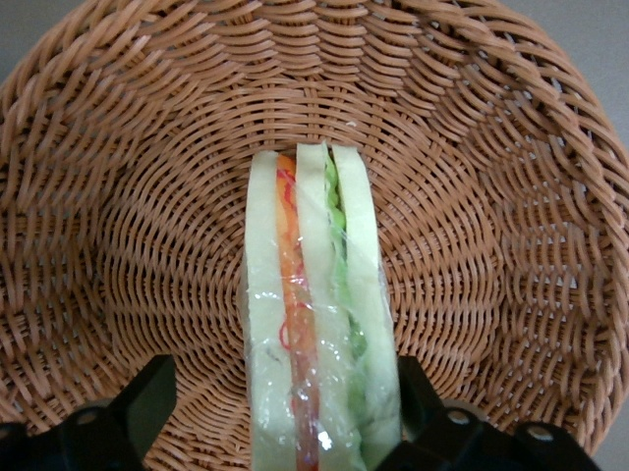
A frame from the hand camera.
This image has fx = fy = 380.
(1) How much distance lies between the wrapped sandwich seen at (x=319, y=333) and the reddish-brown wicker basket seen at (x=128, y=226), point to point (inches)? Answer in JSON.
Solution: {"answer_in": 5.0}
(2) I want the one farther from the camera, the wrapped sandwich seen at (x=319, y=333) or the reddish-brown wicker basket seen at (x=128, y=226). Answer in JSON.
Solution: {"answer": "reddish-brown wicker basket"}
(3) What is the distance between the camera and the surface at (x=243, y=395) (inches)? Answer in JSON.
Solution: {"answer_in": 8.5}
(4) At what distance from the camera does the surface at (x=443, y=235) appear (inches)? Answer in JSON.
Solution: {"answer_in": 7.5}
(5) Farther one, the surface at (x=292, y=241) or the surface at (x=13, y=323)? Answer in JSON.
Solution: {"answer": "surface at (x=13, y=323)"}
(6) In this image, which is closer: the surface at (x=320, y=334) or the surface at (x=436, y=85)? Answer in JSON.
Solution: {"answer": "surface at (x=320, y=334)"}
(7) Let me know the depth of the surface at (x=488, y=40). I need it in inches. Answer in JSON.
Solution: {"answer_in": 5.2}
(8) How far is the surface at (x=436, y=85) from the surface at (x=320, y=334) (inches)? Answer in JSON.
Solution: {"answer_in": 4.4}
